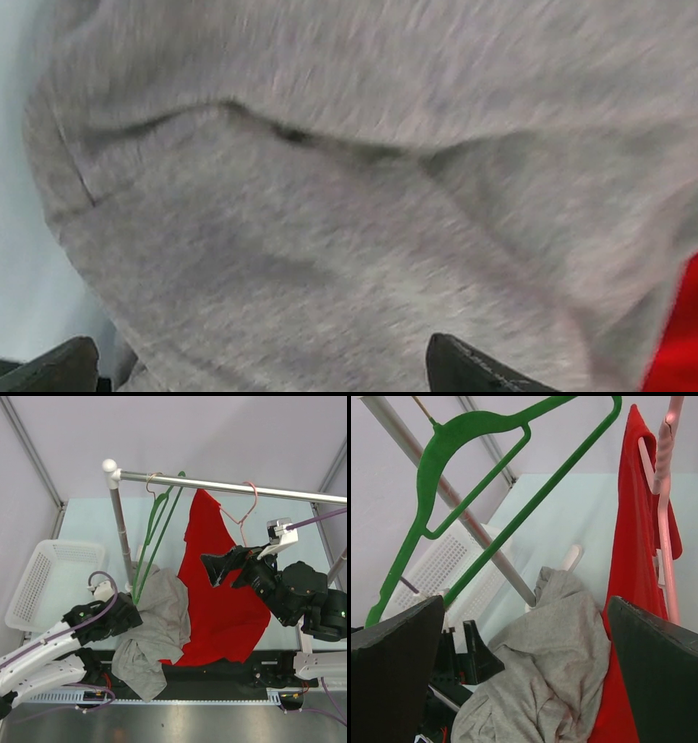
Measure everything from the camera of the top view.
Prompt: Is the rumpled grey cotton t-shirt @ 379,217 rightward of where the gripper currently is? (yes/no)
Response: yes

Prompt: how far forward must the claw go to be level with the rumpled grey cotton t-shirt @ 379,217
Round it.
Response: 2 inches

